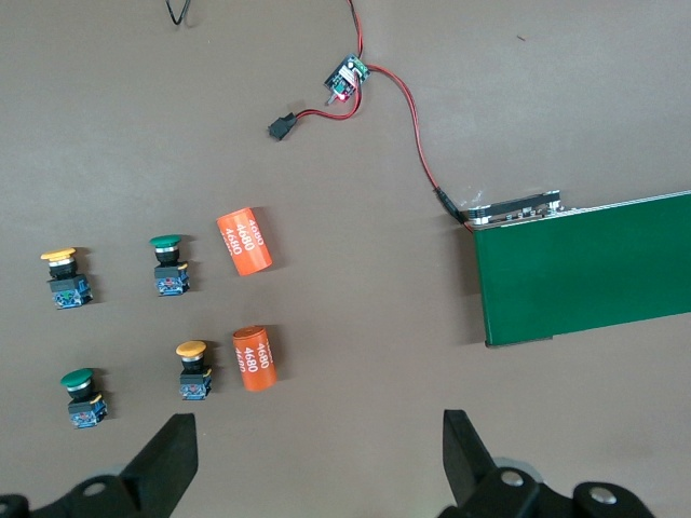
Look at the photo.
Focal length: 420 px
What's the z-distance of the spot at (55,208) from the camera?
0.56 metres

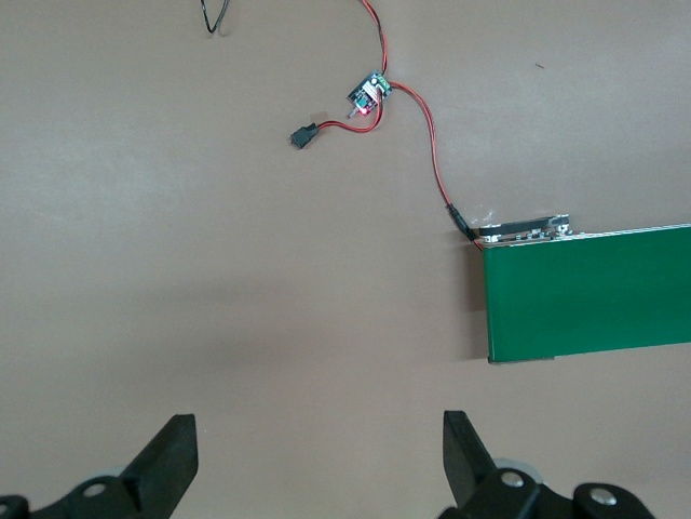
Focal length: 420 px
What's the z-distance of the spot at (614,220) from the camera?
0.57 metres

